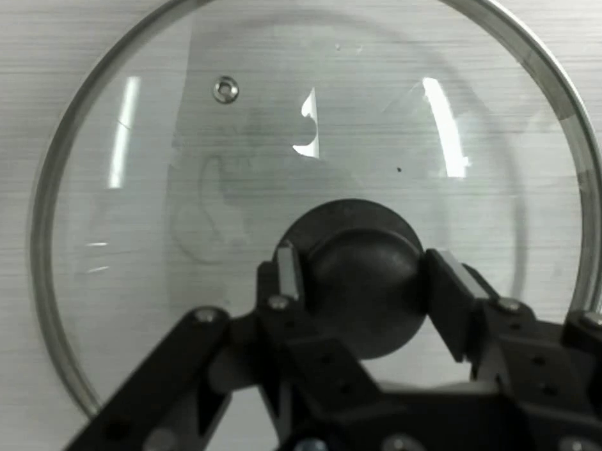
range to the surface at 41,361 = 27.0 centimetres
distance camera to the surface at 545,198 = 27.3 centimetres
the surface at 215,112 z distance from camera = 25.0 centimetres
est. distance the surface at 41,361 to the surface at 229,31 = 21.7 centimetres
